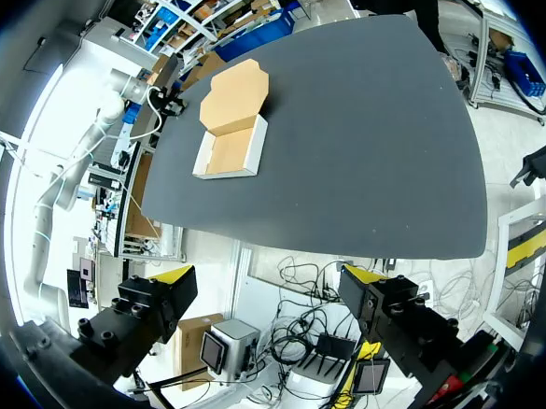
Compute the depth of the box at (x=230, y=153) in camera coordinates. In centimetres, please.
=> 50.3 centimetres
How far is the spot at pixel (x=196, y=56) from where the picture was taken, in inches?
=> 89.7 inches
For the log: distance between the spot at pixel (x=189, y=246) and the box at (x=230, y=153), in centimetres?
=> 149.4 centimetres
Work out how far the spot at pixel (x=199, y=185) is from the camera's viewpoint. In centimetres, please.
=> 54.8 centimetres
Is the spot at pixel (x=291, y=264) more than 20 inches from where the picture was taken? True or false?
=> True
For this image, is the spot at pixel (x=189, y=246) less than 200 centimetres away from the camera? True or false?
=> True
